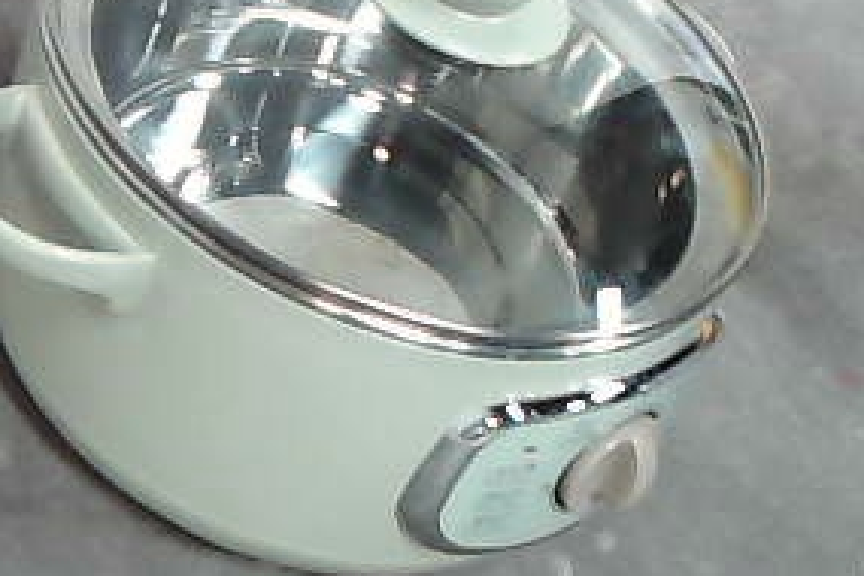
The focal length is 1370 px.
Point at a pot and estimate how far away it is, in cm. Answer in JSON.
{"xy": [368, 213], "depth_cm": 55.3}
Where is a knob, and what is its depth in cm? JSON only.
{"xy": [610, 471], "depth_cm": 41.6}
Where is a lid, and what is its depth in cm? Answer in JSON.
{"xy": [389, 83], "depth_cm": 50.8}
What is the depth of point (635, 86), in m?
0.507
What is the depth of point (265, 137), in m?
0.532
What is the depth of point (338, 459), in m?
0.390
